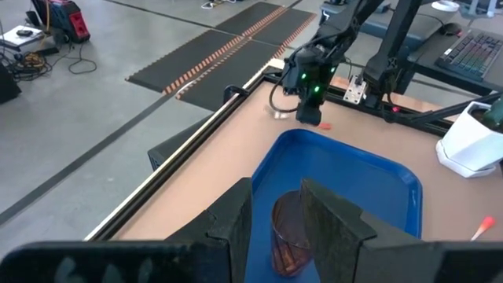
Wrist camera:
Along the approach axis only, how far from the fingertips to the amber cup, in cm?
The amber cup is 19.7 centimeters ahead.
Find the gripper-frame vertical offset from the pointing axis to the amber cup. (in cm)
Around 22.7 centimeters down, I think.
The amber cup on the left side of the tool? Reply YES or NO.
NO
